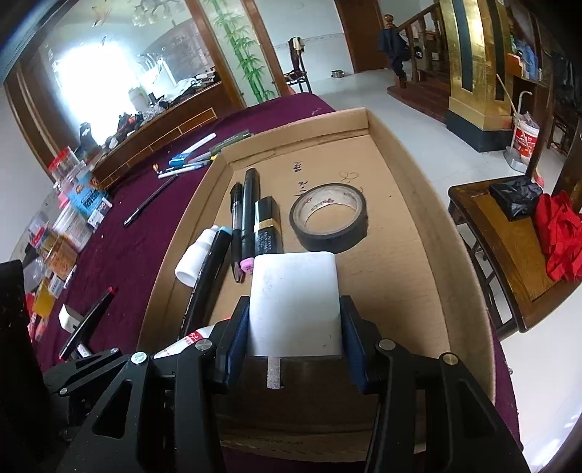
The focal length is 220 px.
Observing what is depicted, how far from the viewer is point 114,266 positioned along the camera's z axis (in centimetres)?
26.7

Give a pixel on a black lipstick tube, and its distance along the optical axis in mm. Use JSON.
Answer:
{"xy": [268, 231], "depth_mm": 168}

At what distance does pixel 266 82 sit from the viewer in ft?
3.33

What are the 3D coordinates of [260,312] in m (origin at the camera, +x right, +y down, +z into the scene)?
(-0.015, 0.032, 0.103)

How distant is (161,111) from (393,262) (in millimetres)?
1268

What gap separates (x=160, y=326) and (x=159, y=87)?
4.451 feet

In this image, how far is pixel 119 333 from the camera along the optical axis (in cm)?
18.3

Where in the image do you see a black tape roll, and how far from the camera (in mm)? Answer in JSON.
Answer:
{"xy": [329, 216], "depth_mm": 179}

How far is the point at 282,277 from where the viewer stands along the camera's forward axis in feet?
0.37

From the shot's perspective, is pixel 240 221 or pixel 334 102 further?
pixel 334 102

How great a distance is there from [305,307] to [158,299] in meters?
0.12

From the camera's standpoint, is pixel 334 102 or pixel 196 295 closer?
pixel 196 295

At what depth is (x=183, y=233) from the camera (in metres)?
0.20

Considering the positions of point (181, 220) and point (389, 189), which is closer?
point (389, 189)

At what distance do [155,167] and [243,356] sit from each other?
1.822ft

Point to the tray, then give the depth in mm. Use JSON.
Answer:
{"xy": [397, 167], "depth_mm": 172}

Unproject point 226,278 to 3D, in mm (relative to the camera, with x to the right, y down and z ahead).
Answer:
(-54, 26, 176)

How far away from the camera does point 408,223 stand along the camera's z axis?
0.15 metres

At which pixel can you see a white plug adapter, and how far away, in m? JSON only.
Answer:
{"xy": [294, 302], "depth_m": 0.105}

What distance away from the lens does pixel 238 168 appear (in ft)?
0.97

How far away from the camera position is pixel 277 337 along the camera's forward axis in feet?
0.31
